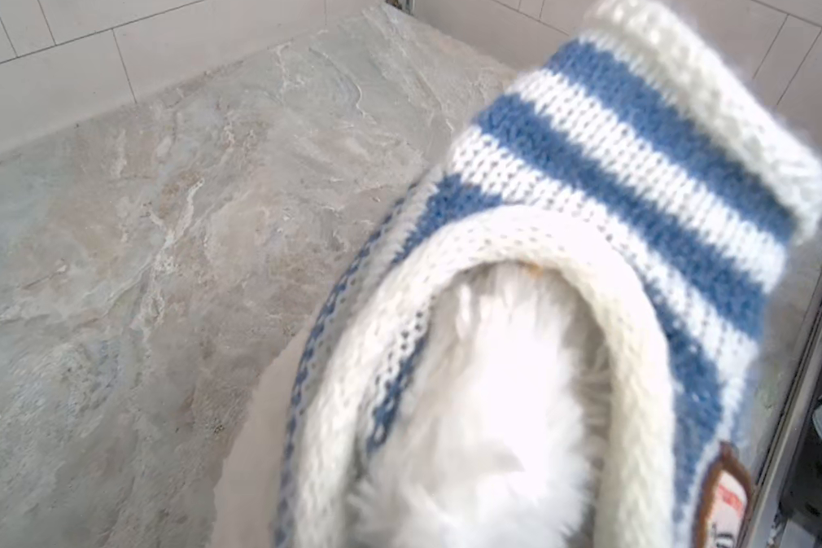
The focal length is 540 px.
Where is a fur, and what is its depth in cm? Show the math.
Position in the image: (510, 543)
Opposite edges: (374, 459), (598, 481)
Size in the image = sqrt((598 - 374)^2 + (481 - 459)^2) = 225 px
Real size: about 3.5 cm
Distance from the camera = focal length * real size / size in the image = 540 * 3.5 / 225 = 8.4 cm
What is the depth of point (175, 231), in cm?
51.7
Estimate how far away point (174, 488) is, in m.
0.367
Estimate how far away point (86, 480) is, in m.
0.365
